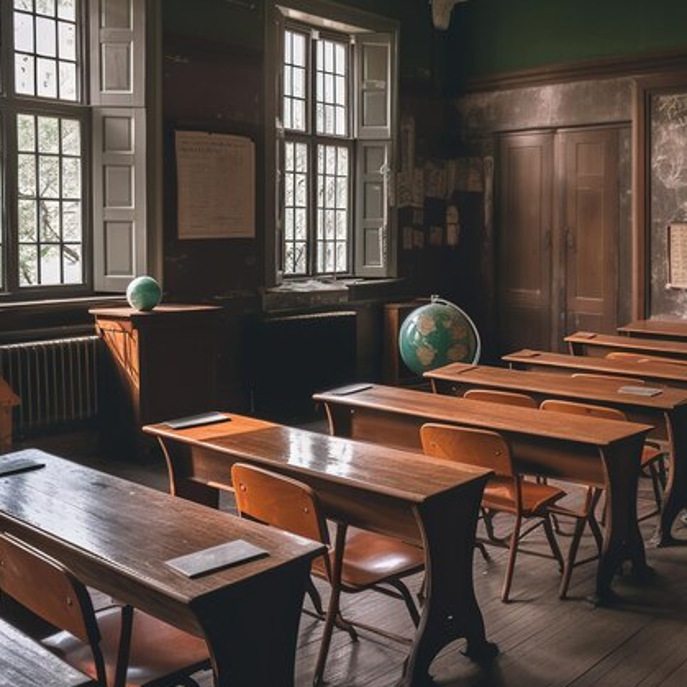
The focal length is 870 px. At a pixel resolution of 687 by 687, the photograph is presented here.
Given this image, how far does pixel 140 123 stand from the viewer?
6255mm

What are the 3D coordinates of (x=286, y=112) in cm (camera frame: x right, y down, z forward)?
(-51, -205, 765)

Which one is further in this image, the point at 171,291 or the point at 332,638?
the point at 171,291

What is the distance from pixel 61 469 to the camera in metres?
3.20

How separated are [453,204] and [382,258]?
3.57ft

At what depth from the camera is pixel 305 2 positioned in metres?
7.36

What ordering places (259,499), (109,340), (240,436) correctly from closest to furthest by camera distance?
(259,499) < (240,436) < (109,340)

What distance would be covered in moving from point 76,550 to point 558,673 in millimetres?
1736

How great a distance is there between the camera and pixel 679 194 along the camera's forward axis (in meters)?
7.31

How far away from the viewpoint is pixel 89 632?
6.96 feet

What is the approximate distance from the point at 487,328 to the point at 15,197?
4.71 m

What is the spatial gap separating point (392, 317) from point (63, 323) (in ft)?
10.4

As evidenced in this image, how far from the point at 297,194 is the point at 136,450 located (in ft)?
9.59

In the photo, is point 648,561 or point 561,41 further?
point 561,41

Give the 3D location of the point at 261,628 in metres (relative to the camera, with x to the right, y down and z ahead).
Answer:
(-0.20, 0.71, 2.26)

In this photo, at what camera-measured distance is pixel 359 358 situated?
8.18 metres

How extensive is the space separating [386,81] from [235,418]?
520cm

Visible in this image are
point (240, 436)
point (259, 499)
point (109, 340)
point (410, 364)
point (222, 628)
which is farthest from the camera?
point (410, 364)

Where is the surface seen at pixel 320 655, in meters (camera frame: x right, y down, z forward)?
(-0.07, 1.06, 3.08)

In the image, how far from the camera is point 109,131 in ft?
20.7

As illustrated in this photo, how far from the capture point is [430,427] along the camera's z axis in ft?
12.3

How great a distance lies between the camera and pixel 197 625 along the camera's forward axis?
2225 millimetres
